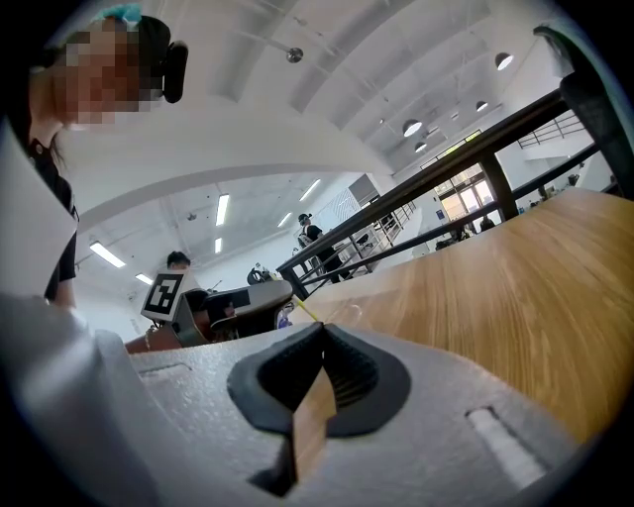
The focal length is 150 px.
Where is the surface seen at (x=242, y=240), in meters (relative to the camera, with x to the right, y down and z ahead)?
(-2.972, -0.401, 5.431)

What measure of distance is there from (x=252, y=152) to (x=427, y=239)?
2.033m

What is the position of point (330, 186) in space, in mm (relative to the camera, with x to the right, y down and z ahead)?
(455, -2524, 5635)

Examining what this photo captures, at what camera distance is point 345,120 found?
3.434m

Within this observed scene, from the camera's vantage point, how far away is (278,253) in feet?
19.553

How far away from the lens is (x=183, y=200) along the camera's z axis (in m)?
2.765

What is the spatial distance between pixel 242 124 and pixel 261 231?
14.319 feet

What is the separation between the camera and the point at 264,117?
191.4 centimetres

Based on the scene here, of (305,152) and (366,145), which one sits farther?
(366,145)

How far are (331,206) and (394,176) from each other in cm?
353.7

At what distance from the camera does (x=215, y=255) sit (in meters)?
5.214

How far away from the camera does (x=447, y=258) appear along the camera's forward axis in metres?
0.355

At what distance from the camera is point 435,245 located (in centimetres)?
613.8

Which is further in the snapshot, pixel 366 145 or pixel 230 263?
pixel 230 263

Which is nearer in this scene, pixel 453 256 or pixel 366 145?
pixel 453 256

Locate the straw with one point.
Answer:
(311,314)

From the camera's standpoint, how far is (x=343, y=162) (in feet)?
9.723

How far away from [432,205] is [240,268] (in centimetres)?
908.9
